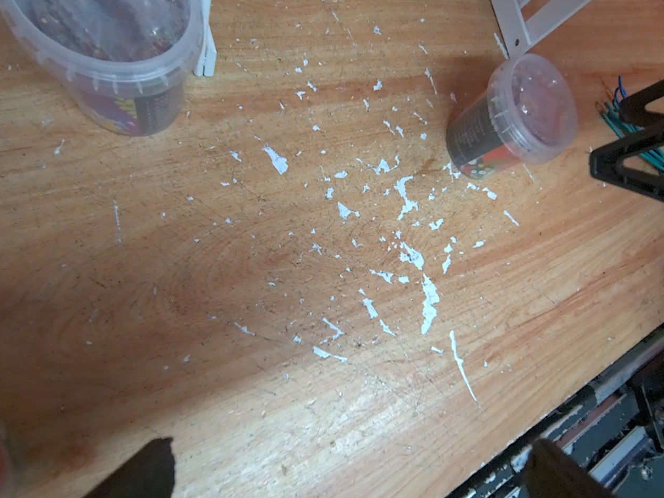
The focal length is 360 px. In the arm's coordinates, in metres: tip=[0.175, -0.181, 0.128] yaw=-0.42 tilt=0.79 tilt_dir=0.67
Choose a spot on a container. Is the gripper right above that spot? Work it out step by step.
Container: pixel (517, 124)
Where the gripper would land: (258, 393)
Gap right in the picture: about 0.143 m
Gap up in the picture: about 0.154 m
Picture right, in the arm's axes = (cos(yaw), sin(yaw)) = (cos(-0.42), sin(-0.42)) = (0.913, -0.408)
Picture up, in the arm's axes = (-sin(yaw), cos(yaw)) = (0.408, 0.913)
Move = gap right * picture right + gap up * picture up = 0.143 * (0.913, -0.408) + 0.154 * (0.408, 0.913) = (0.193, 0.082) m
Target = tip + move = (0.175, -0.181) + (0.193, 0.082) = (0.368, -0.099) m
Distance to move = sqrt(0.193^2 + 0.082^2) = 0.210 m
Lined up (within 0.02 m)? 0.210 >= 0.02, so no
